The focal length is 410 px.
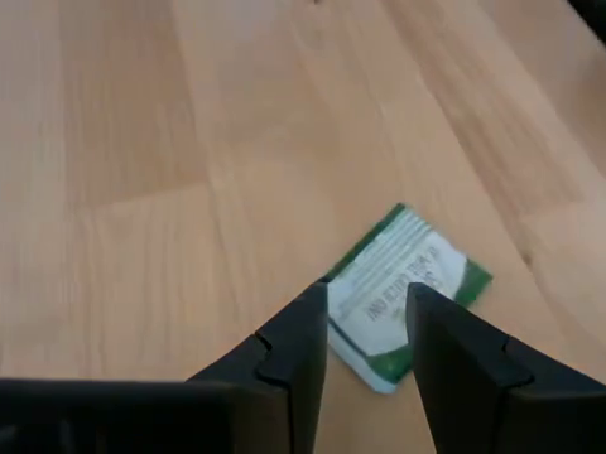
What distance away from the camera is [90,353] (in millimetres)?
120

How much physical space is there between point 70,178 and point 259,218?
0.227 ft

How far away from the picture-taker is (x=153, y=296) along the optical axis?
12.8 cm

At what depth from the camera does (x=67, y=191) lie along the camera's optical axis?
144 millimetres

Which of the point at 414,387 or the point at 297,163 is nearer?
the point at 414,387

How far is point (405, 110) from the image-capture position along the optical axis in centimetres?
16.6

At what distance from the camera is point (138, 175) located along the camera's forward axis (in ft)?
0.48

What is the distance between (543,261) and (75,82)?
0.626 feet

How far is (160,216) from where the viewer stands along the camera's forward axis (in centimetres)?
14.1

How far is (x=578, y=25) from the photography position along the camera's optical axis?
19.4cm

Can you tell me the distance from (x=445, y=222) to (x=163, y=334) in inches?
3.93

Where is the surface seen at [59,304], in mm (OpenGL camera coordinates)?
(-74, -24, -126)

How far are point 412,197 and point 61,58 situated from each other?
0.507 feet

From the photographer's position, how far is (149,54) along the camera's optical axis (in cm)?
17.5

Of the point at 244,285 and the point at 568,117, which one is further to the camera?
the point at 568,117

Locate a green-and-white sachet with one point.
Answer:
(400, 289)

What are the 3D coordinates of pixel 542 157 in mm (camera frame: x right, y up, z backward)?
(95, 28, -158)

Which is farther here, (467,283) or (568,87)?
(568,87)
